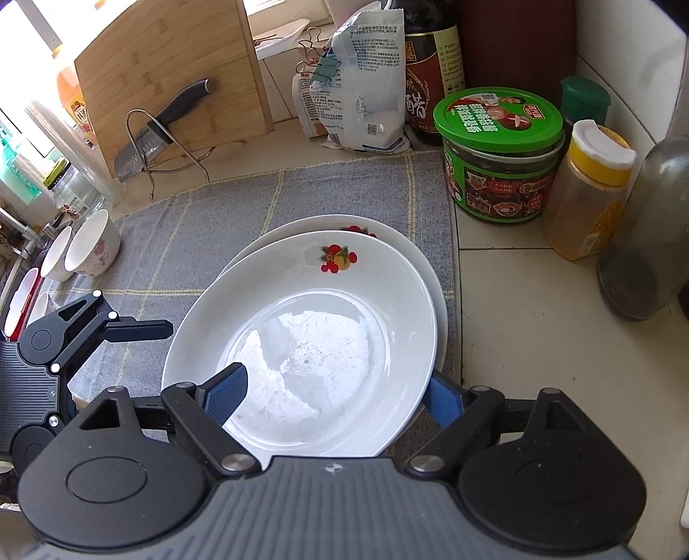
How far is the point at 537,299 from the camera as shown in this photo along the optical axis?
0.195m

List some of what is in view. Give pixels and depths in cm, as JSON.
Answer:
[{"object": "bamboo cutting board", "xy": [172, 69], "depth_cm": 28.1}, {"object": "top plate", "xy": [310, 302], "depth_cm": 20.0}, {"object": "knife", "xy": [182, 103], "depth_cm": 28.9}]

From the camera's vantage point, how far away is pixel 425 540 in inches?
1.45

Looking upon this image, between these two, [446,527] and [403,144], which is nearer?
[446,527]

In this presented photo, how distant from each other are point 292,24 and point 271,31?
1.45 inches

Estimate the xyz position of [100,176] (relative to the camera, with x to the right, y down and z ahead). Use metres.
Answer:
(-0.437, -0.223, 0.455)

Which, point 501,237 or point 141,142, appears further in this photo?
point 141,142

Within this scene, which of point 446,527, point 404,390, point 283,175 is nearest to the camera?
point 446,527

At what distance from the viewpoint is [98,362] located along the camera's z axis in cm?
31.2

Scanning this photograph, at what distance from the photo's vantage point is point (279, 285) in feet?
0.691

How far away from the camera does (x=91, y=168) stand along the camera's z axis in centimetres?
43.4

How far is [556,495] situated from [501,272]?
0.201 meters

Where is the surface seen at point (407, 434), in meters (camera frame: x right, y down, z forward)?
(0.044, 0.084, 0.177)

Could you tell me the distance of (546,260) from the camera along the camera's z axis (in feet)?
0.672

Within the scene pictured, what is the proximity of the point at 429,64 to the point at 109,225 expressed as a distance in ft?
1.455

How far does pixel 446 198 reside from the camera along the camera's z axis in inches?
10.20

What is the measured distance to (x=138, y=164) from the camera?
40.1cm

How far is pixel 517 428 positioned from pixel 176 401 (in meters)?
0.099
